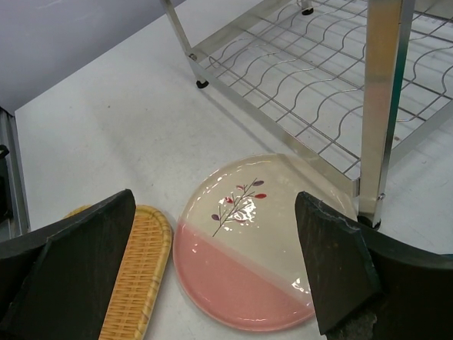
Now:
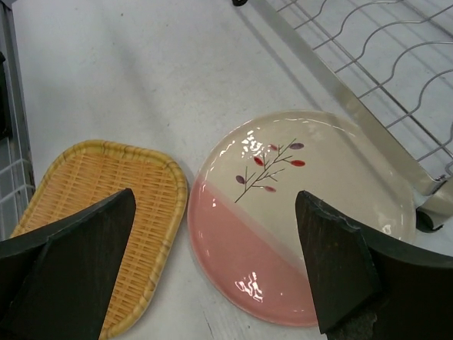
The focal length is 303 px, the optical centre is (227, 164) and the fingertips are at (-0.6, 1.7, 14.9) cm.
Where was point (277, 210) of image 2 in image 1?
[248, 237]
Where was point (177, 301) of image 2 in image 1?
[169, 334]
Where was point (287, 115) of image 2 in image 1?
[247, 160]
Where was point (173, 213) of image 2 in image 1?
[160, 252]
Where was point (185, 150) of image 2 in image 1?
[168, 202]
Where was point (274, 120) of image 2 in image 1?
[238, 166]
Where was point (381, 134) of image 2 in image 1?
[316, 159]
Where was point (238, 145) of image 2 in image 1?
[211, 190]
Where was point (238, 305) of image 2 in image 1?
[225, 322]
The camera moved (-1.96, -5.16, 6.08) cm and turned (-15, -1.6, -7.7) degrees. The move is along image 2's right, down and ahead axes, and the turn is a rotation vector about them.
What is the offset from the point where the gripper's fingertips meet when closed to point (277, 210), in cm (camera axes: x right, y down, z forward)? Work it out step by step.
Same point in image 1: (248, 237)
Lens distortion: small
With the camera's turn undone = (248, 237) rotated by (15, 1.6, 7.7) degrees = (251, 159)
Shift in y = 159 - 210 = -51 px
Pixels from centre = 159 - 164 = -5 px
Depth = (focal length × move down - pixels from centre × move ahead) / shift = (303 × (-5.16) - (-5) × 6.08) / (-51) = (-1563.48 - (-30.4)) / (-51) = -1533.08 / (-51) = 30.1 cm
Right of the camera = (x - centre x) × depth / focal length = (277 - 227) × 30.1 / 303 = 5.0 cm
Down from the camera = (y - centre y) × depth / focal length = (210 - 164) × 30.1 / 303 = 4.6 cm
Offset = (right, down, depth) - fingertips = (5.0, 4.6, 30.1) - (-0.6, 1.7, 14.9) = (5.6, 2.9, 15.2) cm
Between the fingers? no
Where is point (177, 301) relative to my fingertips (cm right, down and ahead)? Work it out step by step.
Same point in image 1: (169, 334)
Lens distortion: small
With the camera's turn undone = (169, 334) rotated by (15, 1.6, 7.7) degrees = (168, 233)
Shift in y = 233 - 301 = -68 px
Pixels from centre = 233 - 164 = 69 px
Depth = (focal length × move down - pixels from centre × move ahead) / shift = (303 × (-5.16) - 69 × 6.08) / (-68) = (-1563.48 - 419.52) / (-68) = -1983 / (-68) = 29.2 cm
Right of the camera ≈ -4.9 cm
Down from the camera ≈ 13.3 cm
Offset = (right, down, depth) - fingertips = (-4.9, 13.3, 29.2) - (-0.6, 1.7, 14.9) = (-4.3, 11.6, 14.3) cm
Between the fingers? no
